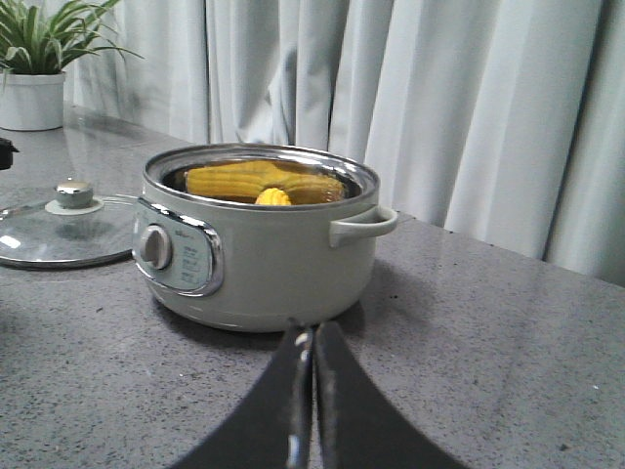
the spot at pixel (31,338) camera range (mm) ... 416
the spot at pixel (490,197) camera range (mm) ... 697
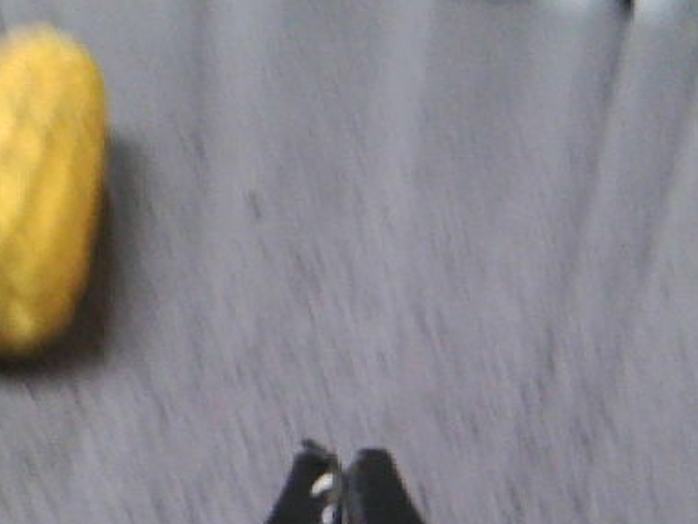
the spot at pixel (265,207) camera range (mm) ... 326
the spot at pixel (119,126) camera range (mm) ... 377
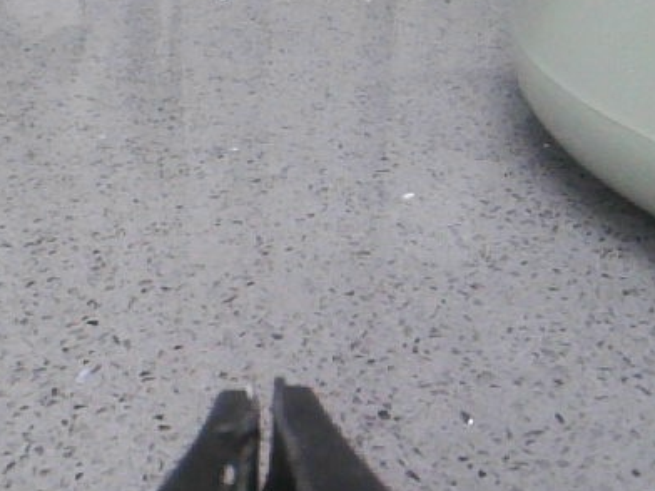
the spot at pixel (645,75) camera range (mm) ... 214
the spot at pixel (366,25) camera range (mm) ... 399
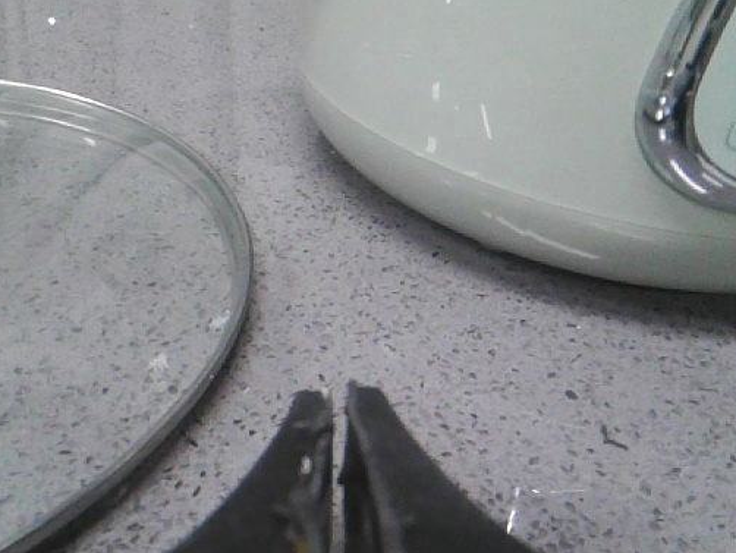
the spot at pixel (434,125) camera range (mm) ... 210
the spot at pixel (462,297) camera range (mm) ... 231
